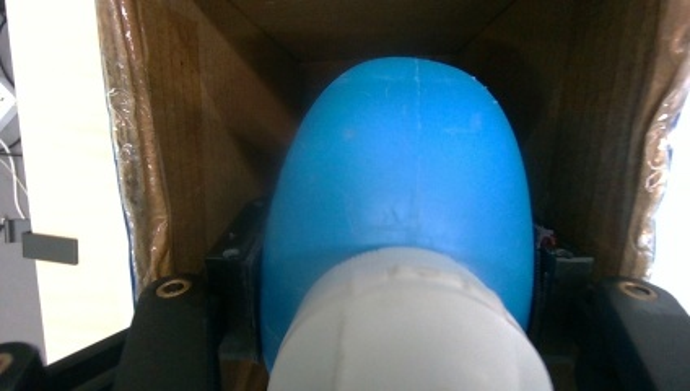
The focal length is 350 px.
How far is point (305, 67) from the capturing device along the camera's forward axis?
20.4 centimetres

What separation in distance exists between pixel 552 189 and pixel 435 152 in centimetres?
3.1

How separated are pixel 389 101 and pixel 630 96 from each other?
44 mm

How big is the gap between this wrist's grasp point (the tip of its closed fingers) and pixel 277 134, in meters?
0.07

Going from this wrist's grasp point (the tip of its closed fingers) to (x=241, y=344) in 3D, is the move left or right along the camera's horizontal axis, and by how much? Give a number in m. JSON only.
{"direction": "left", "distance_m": 0.031}

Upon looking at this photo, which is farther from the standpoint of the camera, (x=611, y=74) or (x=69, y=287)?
(x=69, y=287)

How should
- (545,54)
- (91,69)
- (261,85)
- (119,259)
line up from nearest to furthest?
(545,54) → (261,85) → (91,69) → (119,259)

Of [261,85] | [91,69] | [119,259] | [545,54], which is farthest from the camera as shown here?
[119,259]

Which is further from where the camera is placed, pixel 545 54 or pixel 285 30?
pixel 285 30

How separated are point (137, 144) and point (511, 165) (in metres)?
0.07

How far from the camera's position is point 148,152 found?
7.1 cm

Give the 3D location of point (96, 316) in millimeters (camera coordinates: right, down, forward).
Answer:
(-202, 98, 284)

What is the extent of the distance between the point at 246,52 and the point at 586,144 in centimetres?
10.4

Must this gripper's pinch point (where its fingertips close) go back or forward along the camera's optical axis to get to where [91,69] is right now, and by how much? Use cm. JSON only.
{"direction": "forward", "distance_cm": 13.6}

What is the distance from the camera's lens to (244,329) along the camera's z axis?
0.235 ft

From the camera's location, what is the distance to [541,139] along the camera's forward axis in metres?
0.10

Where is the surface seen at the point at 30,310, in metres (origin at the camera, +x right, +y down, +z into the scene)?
(-0.260, 0.094, 0.289)

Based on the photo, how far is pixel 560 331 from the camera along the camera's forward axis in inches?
2.82

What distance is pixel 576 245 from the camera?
6.9 centimetres

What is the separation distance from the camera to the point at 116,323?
0.930 ft

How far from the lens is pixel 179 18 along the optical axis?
0.08 meters

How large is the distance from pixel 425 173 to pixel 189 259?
5.2 cm

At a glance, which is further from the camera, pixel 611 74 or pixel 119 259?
pixel 119 259

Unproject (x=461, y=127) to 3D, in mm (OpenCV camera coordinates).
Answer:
(23, -14, 70)

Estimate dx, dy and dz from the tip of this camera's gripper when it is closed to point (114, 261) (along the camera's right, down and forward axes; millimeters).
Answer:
(-190, 44, 161)

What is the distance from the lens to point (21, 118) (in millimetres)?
260
